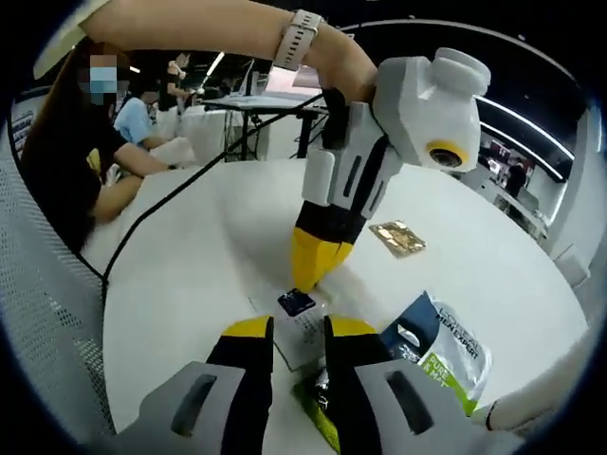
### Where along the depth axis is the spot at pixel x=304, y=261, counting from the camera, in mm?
124mm

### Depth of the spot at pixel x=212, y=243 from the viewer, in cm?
18.2cm

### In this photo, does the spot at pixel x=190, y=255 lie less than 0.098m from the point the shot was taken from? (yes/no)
no

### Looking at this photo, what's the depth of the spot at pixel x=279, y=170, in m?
0.369m

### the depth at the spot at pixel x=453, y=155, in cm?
8.7cm

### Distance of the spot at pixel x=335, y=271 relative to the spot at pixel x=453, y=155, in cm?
13.4cm

